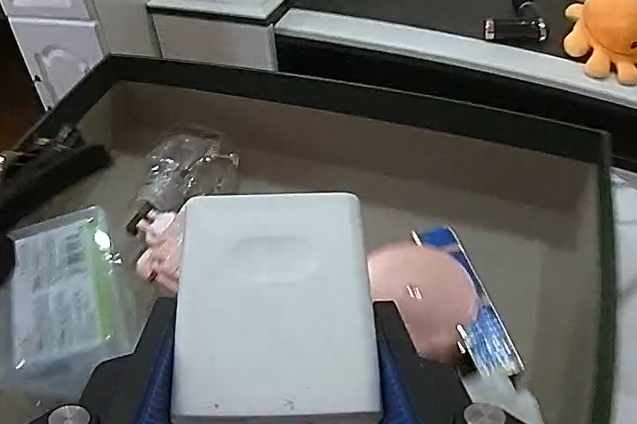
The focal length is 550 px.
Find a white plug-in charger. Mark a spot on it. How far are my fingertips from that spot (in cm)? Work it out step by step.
Where the fingertips would meet: pixel (275, 330), depth ~ 12.9 cm
White plug-in charger: pixel (274, 304), depth ~ 10.6 cm
Forward = object depth - fingertip depth = 10.6 - 12.9 = -2.3 cm
Right of the fingertips ~ -0.1 cm
Down from the fingertips ~ -1.2 cm
Total distance = sqrt(forward**2 + right**2 + down**2) = sqrt((-2.3)**2 + (-0.1)**2 + (-1.2)**2) = 2.6 cm
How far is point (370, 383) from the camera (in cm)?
9.5
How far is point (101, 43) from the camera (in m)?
1.071
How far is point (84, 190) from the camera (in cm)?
31.1
